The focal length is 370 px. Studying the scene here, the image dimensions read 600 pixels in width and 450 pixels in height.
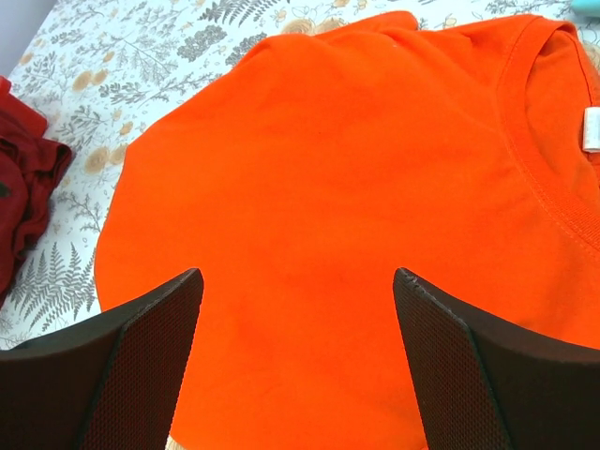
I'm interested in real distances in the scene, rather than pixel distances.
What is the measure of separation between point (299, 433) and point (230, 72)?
1.088 feet

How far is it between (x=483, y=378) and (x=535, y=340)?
0.014 metres

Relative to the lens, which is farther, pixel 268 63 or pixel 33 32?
pixel 33 32

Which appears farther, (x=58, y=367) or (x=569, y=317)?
(x=569, y=317)

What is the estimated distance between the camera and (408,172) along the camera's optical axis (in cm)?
27.1

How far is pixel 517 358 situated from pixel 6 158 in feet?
1.741

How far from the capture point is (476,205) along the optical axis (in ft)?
0.787

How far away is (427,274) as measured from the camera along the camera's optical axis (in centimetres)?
23.7

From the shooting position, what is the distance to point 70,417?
66mm

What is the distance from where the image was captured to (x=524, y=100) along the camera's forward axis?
257mm

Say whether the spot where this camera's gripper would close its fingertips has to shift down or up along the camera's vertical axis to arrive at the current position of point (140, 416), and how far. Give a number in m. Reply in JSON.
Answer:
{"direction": "down", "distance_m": 0.028}

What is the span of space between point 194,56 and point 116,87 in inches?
5.11

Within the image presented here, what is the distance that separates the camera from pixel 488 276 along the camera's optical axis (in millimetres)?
221

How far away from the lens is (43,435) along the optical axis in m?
0.062

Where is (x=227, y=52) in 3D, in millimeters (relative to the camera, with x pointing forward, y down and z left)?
(435, -210, 87)

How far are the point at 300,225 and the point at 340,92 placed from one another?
121mm

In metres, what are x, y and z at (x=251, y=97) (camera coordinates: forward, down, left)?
(0.358, -0.129, 0.047)

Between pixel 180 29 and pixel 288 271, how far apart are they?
40.1 centimetres

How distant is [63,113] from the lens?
53.5cm

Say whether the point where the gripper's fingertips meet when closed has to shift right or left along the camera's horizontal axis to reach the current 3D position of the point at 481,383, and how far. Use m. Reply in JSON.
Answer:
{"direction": "right", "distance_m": 0.039}

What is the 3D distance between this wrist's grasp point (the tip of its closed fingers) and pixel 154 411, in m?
0.070

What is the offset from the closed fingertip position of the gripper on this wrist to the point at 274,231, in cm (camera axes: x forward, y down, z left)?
(14.9, -1.8, 2.0)

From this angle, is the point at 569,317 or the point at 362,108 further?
the point at 362,108

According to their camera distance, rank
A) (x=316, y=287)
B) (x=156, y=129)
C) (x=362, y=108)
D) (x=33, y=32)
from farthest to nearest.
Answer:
(x=33, y=32)
(x=156, y=129)
(x=362, y=108)
(x=316, y=287)

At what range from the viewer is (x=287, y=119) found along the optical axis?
0.335 meters

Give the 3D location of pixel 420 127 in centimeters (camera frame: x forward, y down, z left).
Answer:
(27.7, -7.6, -9.1)

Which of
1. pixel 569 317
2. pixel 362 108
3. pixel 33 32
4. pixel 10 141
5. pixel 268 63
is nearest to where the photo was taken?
pixel 569 317
